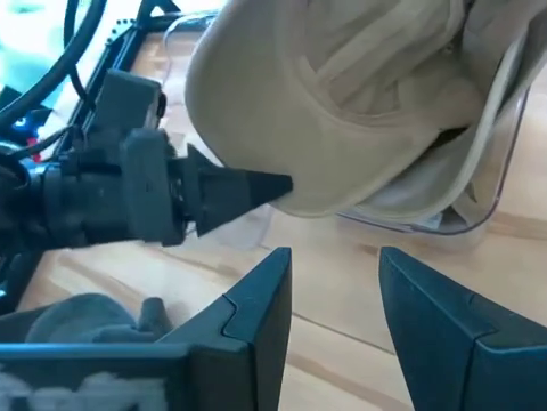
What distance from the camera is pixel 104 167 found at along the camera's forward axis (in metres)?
0.250

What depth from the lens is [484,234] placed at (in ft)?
1.009

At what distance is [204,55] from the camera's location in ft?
0.942

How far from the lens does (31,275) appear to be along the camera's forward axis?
62.0 centimetres

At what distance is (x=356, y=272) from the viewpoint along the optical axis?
35.5 centimetres

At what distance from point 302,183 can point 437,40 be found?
0.473ft

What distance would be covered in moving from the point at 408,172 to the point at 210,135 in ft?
0.537

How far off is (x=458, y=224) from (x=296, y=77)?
191 mm

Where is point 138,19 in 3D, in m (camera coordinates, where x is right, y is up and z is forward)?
(-0.243, 0.336, 0.696)

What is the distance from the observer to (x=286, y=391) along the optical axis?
352mm

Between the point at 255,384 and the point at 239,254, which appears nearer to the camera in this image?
the point at 255,384

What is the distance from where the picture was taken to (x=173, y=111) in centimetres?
58.8

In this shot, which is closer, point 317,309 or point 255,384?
point 255,384

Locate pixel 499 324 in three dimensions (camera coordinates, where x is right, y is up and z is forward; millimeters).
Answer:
(39, -20, 60)

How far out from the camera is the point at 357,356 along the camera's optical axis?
32.9cm

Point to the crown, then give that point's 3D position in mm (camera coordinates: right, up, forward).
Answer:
(383,57), at (83, 111, 272)

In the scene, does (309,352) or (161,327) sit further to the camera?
(161,327)

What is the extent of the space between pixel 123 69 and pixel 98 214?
0.524 metres
